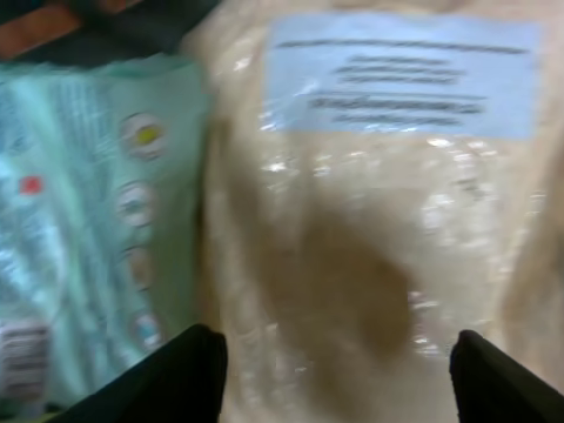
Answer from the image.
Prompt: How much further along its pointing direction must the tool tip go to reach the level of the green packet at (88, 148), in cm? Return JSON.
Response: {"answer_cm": 4.0}

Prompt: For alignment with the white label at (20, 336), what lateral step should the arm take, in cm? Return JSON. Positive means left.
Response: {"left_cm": 10.0}

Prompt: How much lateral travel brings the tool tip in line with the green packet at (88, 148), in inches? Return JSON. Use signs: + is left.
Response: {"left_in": 2.9}

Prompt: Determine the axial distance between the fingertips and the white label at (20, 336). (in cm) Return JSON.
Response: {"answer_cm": 2.1}

